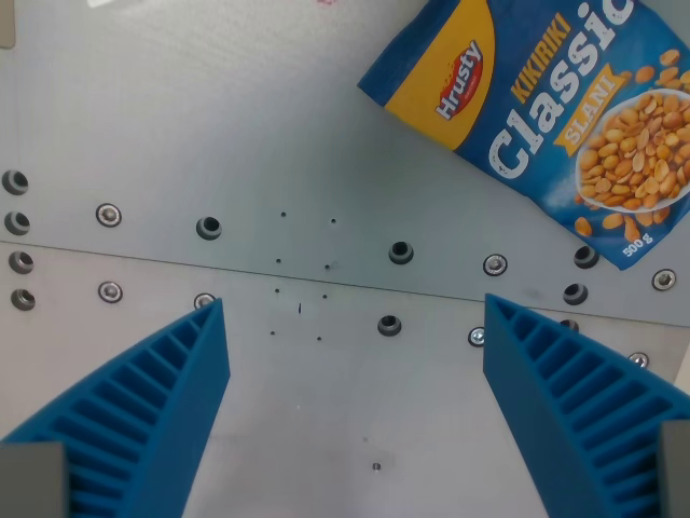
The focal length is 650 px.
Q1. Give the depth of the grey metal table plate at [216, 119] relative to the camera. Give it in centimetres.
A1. 44.1 cm

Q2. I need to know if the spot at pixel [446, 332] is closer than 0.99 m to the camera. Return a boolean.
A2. true

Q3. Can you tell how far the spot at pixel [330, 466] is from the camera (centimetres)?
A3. 55.7 cm

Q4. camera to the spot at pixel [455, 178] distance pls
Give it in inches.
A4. 18.1 in

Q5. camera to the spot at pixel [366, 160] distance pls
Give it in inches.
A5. 17.8 in

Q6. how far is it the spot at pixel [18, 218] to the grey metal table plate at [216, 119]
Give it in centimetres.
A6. 16.1 cm

